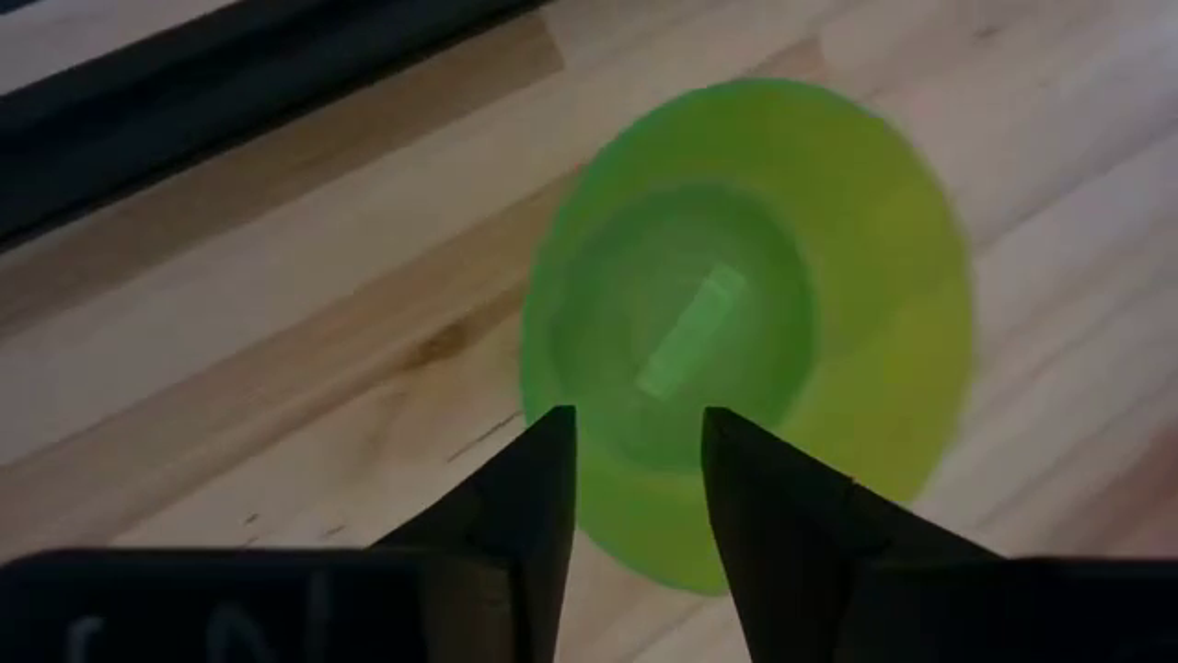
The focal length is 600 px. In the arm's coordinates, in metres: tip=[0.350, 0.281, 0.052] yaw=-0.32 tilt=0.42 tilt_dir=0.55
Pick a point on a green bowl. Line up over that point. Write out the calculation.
Green bowl: at (750, 273)
Going straight down, the gripper lands at: (573, 400)
Gap right in the picture ≈ 0.055 m
Gap up in the picture ≈ 0.035 m
Picture right, in the arm's axes = (cos(yaw), sin(yaw)) = (cos(-0.32), sin(-0.32)) = (0.949, -0.315)
Picture up, in the arm's axes = (-sin(yaw), cos(yaw)) = (0.315, 0.949)
Move = gap right × picture right + gap up × picture up = 0.055 × (0.949, -0.315) + 0.035 × (0.315, 0.949) = (0.063, 0.016) m
New position = tip + move = (0.350, 0.281) + (0.063, 0.016) = (0.413, 0.297) m
Length of the move = √(0.063² + 0.016²) = 0.065 m
Lined up before the move (within 0.02 m)? 0.065 ≥ 0.02, so no
